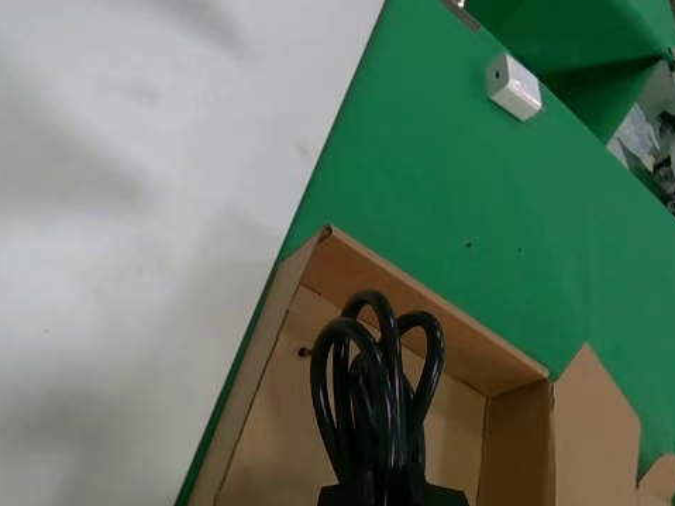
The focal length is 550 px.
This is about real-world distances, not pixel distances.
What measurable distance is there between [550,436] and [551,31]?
950mm

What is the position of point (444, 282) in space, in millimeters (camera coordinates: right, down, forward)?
(77, 21, 393)

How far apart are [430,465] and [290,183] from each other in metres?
0.187

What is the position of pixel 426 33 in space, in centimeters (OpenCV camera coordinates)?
(8.4, -20.6, 52.1)

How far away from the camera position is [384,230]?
1.241ft

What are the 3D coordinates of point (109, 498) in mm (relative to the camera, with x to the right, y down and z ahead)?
(-90, 97, 217)

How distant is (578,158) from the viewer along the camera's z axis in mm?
610

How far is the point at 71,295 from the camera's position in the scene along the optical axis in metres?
0.243

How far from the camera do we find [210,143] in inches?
12.78

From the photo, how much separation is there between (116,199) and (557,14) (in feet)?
3.267

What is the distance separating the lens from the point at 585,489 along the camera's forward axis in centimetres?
31.5

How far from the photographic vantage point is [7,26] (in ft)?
0.924

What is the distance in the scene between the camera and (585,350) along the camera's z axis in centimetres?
36.1

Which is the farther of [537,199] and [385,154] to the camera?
[537,199]

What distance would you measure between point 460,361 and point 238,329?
135mm

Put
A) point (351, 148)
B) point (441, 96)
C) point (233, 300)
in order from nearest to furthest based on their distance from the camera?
point (233, 300)
point (351, 148)
point (441, 96)

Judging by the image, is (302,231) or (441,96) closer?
(302,231)

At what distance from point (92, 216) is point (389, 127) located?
241 mm

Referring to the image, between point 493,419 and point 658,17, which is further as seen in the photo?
point 658,17

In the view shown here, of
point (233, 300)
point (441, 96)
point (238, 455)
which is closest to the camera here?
point (238, 455)

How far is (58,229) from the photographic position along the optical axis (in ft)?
0.829

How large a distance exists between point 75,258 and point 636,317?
1.695 feet

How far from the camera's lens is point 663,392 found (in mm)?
516
